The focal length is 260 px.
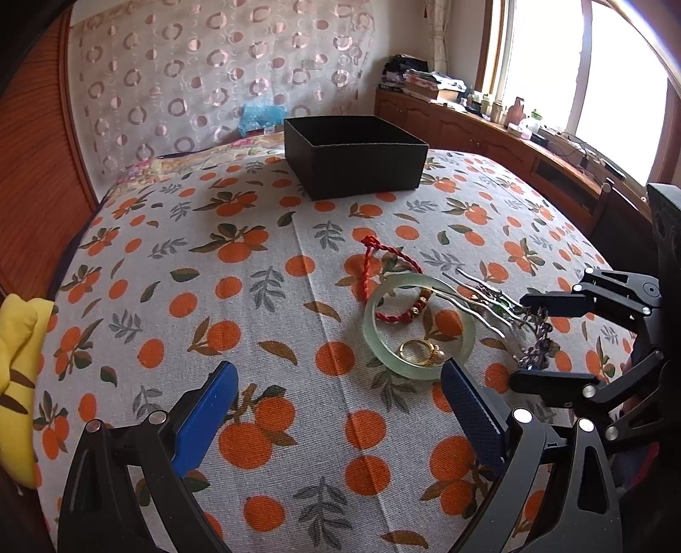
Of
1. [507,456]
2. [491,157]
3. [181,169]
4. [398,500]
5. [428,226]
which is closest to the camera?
[507,456]

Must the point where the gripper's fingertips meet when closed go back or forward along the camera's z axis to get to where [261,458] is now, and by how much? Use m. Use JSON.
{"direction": "back", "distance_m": 0.029}

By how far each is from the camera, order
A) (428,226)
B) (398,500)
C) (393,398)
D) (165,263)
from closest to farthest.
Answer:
(398,500) → (393,398) → (165,263) → (428,226)

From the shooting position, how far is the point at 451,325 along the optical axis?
15.9 cm

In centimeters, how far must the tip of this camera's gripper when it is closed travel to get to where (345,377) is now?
1.3

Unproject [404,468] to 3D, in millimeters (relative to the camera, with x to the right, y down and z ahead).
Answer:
(31, 87, 102)

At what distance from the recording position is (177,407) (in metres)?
0.070

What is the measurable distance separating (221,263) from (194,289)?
2.9cm

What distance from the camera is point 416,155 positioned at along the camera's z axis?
23.7 cm

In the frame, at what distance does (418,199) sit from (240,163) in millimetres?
229

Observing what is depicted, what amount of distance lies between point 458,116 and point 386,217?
5.170 ft

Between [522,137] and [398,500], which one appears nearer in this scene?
[398,500]

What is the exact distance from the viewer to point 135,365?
122 millimetres

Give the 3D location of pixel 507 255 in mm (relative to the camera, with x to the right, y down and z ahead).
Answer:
(162, -32, 213)

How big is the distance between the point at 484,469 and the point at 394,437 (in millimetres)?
56

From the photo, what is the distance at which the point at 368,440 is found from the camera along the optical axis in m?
0.112

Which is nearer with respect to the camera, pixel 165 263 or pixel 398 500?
pixel 398 500

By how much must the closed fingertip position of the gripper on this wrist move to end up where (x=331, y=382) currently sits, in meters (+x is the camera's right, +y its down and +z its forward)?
(-0.004, 0.014, 0.001)

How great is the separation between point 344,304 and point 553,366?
6.39 inches

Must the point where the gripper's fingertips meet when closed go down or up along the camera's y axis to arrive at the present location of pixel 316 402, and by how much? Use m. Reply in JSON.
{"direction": "down", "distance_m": 0.022}

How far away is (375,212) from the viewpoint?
0.236 meters

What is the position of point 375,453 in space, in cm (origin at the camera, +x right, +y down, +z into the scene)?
(1.7, 7.9, 10.7)

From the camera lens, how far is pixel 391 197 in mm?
258

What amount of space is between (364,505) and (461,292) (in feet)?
0.502

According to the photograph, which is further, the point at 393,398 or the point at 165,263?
the point at 165,263

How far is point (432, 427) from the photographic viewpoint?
11.6 centimetres

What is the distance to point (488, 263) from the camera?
20.3 centimetres
